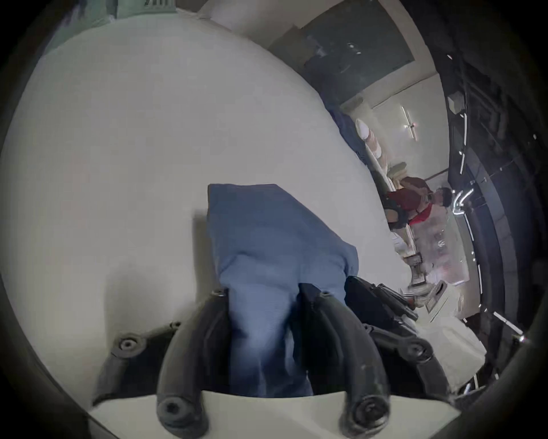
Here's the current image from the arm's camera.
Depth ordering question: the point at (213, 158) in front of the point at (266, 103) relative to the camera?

Yes.

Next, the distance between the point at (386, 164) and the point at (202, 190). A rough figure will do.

149 inches.

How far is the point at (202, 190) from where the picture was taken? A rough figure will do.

5 inches.

